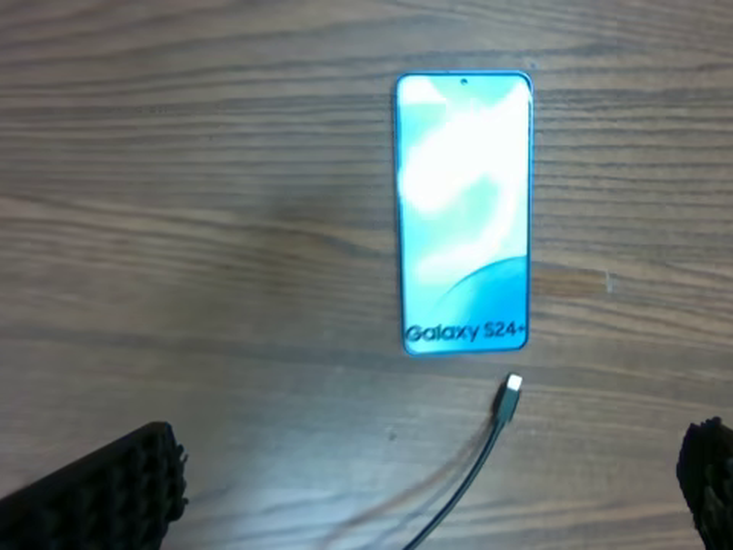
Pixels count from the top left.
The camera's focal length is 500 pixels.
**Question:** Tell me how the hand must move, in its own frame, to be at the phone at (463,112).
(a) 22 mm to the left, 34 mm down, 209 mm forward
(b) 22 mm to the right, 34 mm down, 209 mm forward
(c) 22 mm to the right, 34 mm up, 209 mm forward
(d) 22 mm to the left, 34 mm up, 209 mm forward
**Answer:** (c) 22 mm to the right, 34 mm up, 209 mm forward

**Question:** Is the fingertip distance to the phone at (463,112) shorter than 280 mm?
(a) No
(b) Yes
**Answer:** (b) Yes

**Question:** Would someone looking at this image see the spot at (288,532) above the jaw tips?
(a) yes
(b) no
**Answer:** (b) no

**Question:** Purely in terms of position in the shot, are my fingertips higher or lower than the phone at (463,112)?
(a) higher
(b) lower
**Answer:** (b) lower

